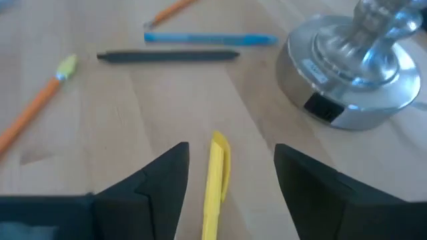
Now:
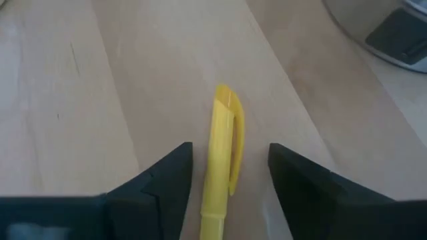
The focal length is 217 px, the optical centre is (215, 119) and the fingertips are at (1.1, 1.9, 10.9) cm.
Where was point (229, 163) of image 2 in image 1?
[221, 181]
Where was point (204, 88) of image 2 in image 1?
[204, 133]
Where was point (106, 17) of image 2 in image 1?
[141, 87]
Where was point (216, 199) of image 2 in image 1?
[213, 203]
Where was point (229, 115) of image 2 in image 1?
[221, 150]
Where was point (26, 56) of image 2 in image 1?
[86, 110]
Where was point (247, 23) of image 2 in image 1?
[232, 94]
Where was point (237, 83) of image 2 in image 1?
[225, 130]
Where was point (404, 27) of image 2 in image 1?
[320, 102]
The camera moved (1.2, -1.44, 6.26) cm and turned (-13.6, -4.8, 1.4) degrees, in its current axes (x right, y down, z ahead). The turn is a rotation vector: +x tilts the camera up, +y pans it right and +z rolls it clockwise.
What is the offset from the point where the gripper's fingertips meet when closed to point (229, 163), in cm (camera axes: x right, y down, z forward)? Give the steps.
Same point in image 1: (221, 181)
Lens distortion: small
With the camera's turn undone = (221, 181) rotated by (13.6, 4.8, -1.4) degrees = (240, 128)
Shift in y = 128 - 163 = -35 px
Pixels from centre = 128 - 119 = 9 px
Depth = (focal length · move down - pixels from centre · move ahead) / shift = (217 · (-1.44) - 9 · 6.26) / (-35) = (-312.48 - 56.34) / (-35) = -368.82 / (-35) = 10.5 cm
Right of the camera = (x - centre x) · depth / focal length = (229 - 215) · 10.5 / 217 = 0.7 cm
Down from the camera = (y - centre y) · depth / focal length = (163 - 119) · 10.5 / 217 = 2.1 cm
From the fingertips = (right, down, depth) - fingertips = (0.7, 2.1, 10.5) - (1.1, 1.9, 10.9) = (-0.4, 0.2, -0.4) cm
Between the fingers? yes
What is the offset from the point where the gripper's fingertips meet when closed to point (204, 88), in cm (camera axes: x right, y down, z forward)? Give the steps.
Same point in image 1: (204, 133)
Lens distortion: small
With the camera's turn undone = (204, 133) rotated by (13.6, 4.8, -1.4) degrees = (222, 81)
Shift in x = 222 - 204 = 18 px
Pixels from centre = 222 - 215 = 7 px
Depth = (focal length · move right - pixels from centre · move ahead) / shift = (217 · 1.2 - 7 · 6.26) / 18 = (260.4 - 43.82) / 18 = 216.58 / 18 = 12.0 cm
Right of the camera = (x - centre x) · depth / focal length = (204 - 215) · 12.0 / 217 = -0.6 cm
Down from the camera = (y - centre y) · depth / focal length = (88 - 119) · 12.0 / 217 = -1.7 cm
From the fingertips = (right, down, depth) - fingertips = (-0.6, -1.7, 12.0) - (1.1, 1.9, 10.9) = (-1.7, -3.6, 1.1) cm
Between the fingers? no
